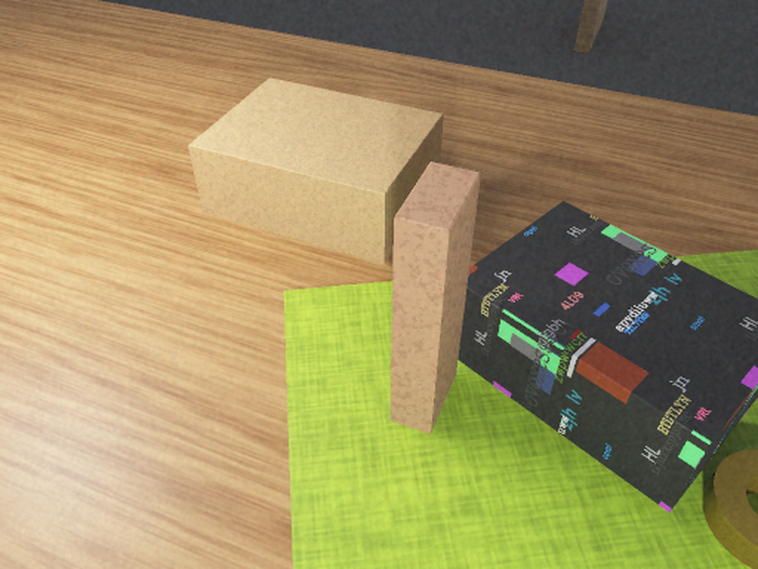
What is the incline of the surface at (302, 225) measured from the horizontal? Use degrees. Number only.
90
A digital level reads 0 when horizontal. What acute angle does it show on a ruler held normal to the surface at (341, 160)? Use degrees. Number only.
90
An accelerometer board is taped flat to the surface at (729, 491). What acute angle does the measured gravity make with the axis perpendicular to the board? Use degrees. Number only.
0
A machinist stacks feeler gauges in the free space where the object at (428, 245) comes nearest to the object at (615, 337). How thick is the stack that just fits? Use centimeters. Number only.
1.0
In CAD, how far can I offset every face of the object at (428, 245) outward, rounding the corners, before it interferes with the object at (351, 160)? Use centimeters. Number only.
10.4
